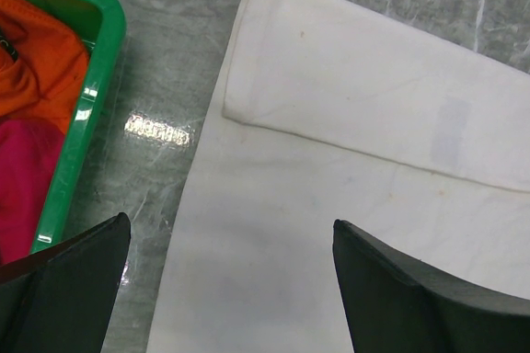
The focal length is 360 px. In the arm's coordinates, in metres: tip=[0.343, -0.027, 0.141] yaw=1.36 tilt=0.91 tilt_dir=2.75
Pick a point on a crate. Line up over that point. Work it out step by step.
Crate: pixel (74, 1)
Going straight down, the gripper lands at: (199, 207)
Error right in the picture ≈ -0.078 m
Error up in the picture ≈ 0.119 m
Picture right, in the arm's axes = (cos(yaw), sin(yaw)) = (cos(1.36), sin(1.36)) = (0.209, 0.978)
Picture up, in the arm's axes = (-sin(yaw), cos(yaw)) = (-0.978, 0.209)
Move = error right * picture right + error up * picture up = -0.078 * (0.209, 0.978) + 0.119 * (-0.978, 0.209) = (-0.133, -0.051) m
Goal = tip + move = (0.343, -0.027) + (-0.133, -0.051) = (0.210, -0.078) m
Length of the move = sqrt((-0.133)^2 + (-0.051)^2) = 0.142 m
Already lined up (within 0.02 m)? 0.142 >= 0.02, so no
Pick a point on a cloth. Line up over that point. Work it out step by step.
Cloth: pixel (3, 160)
Going straight down, the gripper lands at: (199, 207)
Error right in the picture ≈ -0.119 m
Error up in the picture ≈ 0.030 m
Picture right, in the arm's axes = (cos(yaw), sin(yaw)) = (cos(1.36), sin(1.36)) = (0.209, 0.978)
Picture up, in the arm's axes = (-sin(yaw), cos(yaw)) = (-0.978, 0.209)
Move = error right * picture right + error up * picture up = -0.119 * (0.209, 0.978) + 0.030 * (-0.978, 0.209) = (-0.054, -0.110) m
Goal = tip + move = (0.343, -0.027) + (-0.054, -0.110) = (0.289, -0.137) m
Length of the move = sqrt((-0.054)^2 + (-0.110)^2) = 0.123 m
Already lined up (within 0.02 m)? 0.123 >= 0.02, so no
